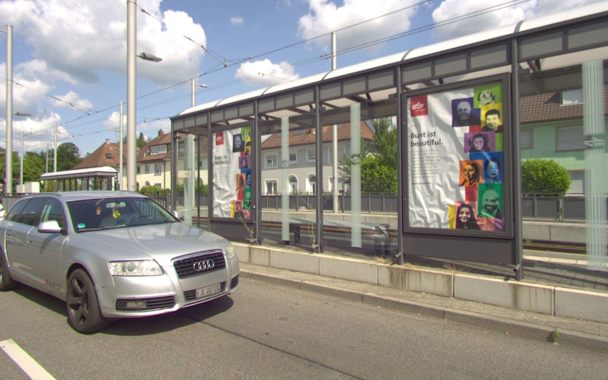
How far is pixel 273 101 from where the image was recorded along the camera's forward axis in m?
6.72

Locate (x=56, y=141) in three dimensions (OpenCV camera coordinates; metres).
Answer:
(-26.57, -5.01, 39.78)

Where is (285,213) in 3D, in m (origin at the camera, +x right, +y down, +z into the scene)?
(-0.33, 0.38, 6.59)

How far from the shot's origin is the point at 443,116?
5.00m

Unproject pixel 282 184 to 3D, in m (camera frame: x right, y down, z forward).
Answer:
(-0.37, -0.09, 6.59)

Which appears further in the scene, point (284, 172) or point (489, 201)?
point (284, 172)

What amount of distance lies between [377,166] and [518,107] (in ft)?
80.4

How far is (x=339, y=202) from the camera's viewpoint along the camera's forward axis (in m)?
18.8

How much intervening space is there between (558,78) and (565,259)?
8.16ft

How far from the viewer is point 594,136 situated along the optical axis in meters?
4.09

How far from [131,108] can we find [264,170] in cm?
527

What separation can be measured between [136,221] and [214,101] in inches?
153

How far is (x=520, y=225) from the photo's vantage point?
4.40 metres

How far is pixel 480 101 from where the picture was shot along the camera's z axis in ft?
15.6

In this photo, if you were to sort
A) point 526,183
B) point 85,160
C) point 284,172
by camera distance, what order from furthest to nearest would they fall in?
point 85,160, point 284,172, point 526,183

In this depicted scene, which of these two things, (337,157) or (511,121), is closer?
(511,121)

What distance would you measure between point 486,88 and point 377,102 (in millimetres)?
2874

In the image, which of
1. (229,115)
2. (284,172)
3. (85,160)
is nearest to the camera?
(284,172)

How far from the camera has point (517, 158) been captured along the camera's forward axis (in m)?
4.47

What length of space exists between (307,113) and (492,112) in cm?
449

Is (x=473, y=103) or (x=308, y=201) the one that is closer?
(x=473, y=103)

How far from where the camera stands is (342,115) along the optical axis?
794cm

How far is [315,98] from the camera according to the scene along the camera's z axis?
6156 millimetres
